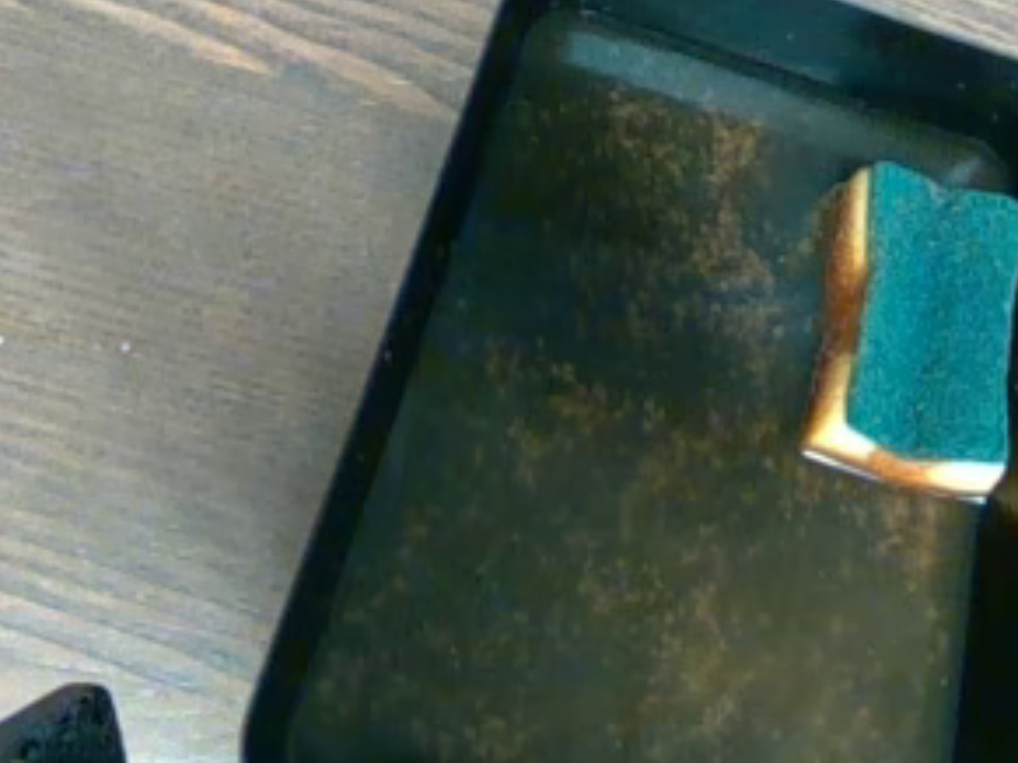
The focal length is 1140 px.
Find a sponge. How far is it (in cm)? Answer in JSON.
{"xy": [925, 246], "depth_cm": 33.5}
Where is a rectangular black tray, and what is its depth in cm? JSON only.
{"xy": [652, 694], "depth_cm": 29.9}
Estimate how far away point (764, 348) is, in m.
0.342
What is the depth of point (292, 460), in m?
0.307
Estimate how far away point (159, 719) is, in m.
0.278
